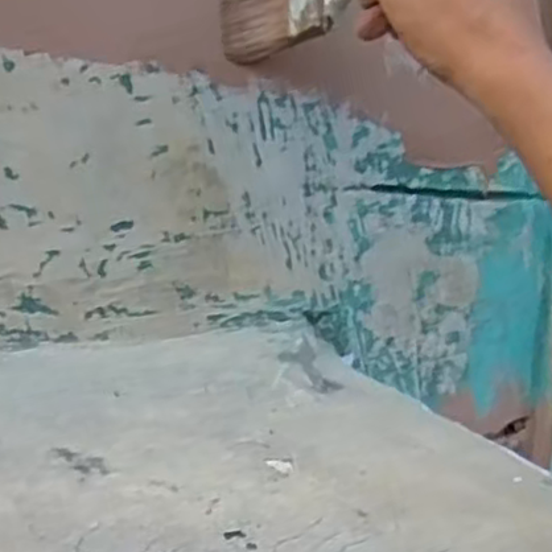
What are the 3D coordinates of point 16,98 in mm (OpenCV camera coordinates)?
(-149, -102, 488)

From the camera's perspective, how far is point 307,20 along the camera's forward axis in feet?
1.700

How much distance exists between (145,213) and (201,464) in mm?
196

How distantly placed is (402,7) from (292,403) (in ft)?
0.738

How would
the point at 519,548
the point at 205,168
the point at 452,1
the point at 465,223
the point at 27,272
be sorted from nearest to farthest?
the point at 519,548 < the point at 452,1 < the point at 27,272 < the point at 205,168 < the point at 465,223

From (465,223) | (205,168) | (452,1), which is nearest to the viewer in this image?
(452,1)

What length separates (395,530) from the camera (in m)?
0.354

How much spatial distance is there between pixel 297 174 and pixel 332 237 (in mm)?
53

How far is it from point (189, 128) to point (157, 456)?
0.230 m

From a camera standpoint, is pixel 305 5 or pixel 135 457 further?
pixel 305 5

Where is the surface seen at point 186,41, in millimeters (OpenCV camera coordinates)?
(-56, -148, 538)

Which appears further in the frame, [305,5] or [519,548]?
[305,5]

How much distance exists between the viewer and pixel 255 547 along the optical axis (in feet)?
1.087

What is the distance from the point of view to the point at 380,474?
1.336 feet

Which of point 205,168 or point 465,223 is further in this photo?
point 465,223

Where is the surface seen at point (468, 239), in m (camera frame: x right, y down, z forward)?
(0.155, -0.029, 0.682)

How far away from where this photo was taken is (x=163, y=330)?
54.8cm

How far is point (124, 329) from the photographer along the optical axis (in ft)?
1.758

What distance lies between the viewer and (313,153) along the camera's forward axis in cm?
59.8

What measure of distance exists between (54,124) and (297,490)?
0.262 metres

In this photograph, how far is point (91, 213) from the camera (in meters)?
0.519

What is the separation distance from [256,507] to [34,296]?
217 millimetres

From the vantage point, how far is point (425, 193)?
25.90 inches
